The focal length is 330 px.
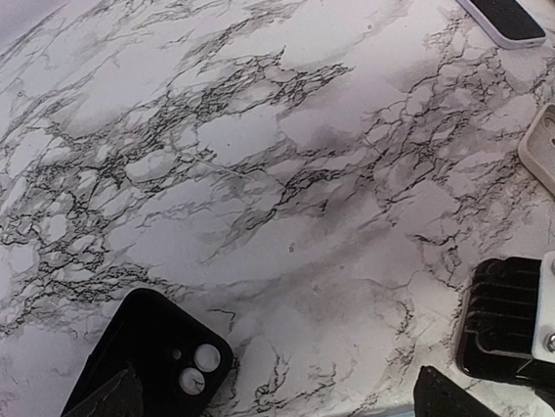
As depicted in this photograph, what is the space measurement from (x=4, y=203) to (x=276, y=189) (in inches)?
9.74

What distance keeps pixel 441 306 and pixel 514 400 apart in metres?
0.085

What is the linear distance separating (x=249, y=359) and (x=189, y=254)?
0.238 ft

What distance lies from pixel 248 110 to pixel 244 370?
17.1 cm

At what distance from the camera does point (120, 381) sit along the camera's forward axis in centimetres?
8.0

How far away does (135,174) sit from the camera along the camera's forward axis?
0.220m

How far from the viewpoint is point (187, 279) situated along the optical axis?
19.1 cm

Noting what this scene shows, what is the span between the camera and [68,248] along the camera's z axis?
0.206 meters

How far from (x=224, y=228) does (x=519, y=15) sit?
348 millimetres

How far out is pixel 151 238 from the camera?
0.664 feet

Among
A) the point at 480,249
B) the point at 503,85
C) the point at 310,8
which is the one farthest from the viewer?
the point at 310,8

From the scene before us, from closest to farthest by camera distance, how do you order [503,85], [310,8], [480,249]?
[480,249] < [503,85] < [310,8]

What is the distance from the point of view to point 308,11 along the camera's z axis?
0.854ft

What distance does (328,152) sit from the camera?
211mm

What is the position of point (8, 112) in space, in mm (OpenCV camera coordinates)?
(-294, -109, 268)

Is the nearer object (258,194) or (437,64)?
(258,194)

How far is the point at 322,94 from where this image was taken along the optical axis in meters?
0.226

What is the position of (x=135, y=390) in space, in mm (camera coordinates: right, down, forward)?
(-46, 58, 88)

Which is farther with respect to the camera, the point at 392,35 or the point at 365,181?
the point at 392,35

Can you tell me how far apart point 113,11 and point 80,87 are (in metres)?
0.116

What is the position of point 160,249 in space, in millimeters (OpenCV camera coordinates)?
(-74, 25, 200)

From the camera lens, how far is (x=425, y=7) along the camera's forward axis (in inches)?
10.01
